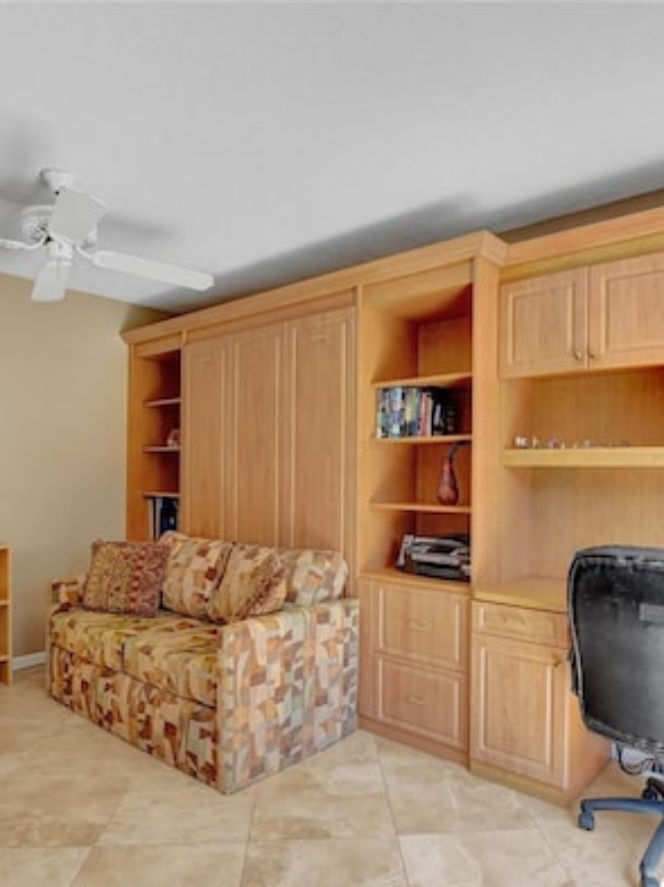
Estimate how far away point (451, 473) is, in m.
3.16
